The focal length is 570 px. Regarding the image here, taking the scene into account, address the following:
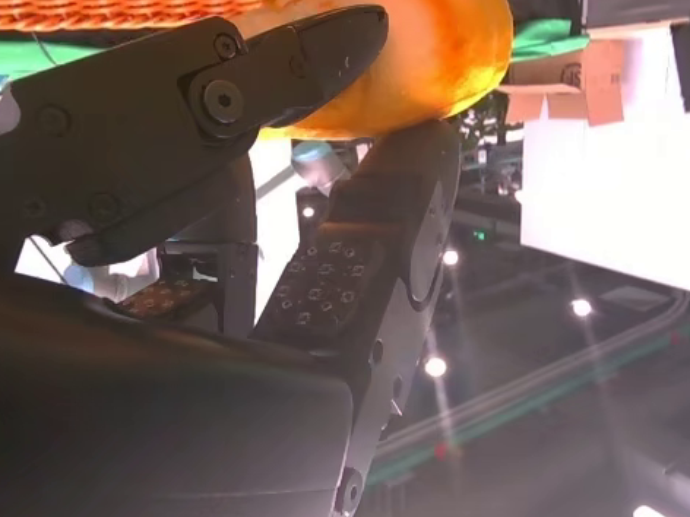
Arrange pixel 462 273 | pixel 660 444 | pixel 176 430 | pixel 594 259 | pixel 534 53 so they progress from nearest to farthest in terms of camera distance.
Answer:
pixel 176 430
pixel 534 53
pixel 594 259
pixel 660 444
pixel 462 273

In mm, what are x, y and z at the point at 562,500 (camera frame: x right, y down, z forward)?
(1133, 1261, 3005)

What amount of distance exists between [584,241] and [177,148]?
2.717 metres

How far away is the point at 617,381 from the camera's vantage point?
374.3 centimetres

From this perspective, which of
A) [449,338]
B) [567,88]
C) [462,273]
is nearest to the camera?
[567,88]

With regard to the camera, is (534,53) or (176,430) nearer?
(176,430)

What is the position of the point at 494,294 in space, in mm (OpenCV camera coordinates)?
(1324, 313, 5041)

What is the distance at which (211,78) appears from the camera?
3.62 inches

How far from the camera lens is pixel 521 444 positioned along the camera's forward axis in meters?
3.368

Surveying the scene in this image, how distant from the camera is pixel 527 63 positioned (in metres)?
2.104

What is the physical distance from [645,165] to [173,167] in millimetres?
2468

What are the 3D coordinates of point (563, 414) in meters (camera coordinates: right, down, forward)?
(1.351, 0.961, 3.543)

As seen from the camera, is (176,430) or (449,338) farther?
(449,338)

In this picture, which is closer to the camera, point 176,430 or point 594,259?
point 176,430

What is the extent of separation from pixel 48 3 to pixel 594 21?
6.679ft

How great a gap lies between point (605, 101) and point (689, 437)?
2238mm

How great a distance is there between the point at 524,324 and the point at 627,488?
1641 millimetres

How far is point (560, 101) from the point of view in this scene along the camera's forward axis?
2.216 m

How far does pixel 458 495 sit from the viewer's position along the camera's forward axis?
121.79 inches

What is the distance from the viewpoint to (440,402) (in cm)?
374.4

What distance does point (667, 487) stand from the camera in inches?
118.28

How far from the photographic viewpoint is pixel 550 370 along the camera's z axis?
3.748 m

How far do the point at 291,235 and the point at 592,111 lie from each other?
47.64 inches
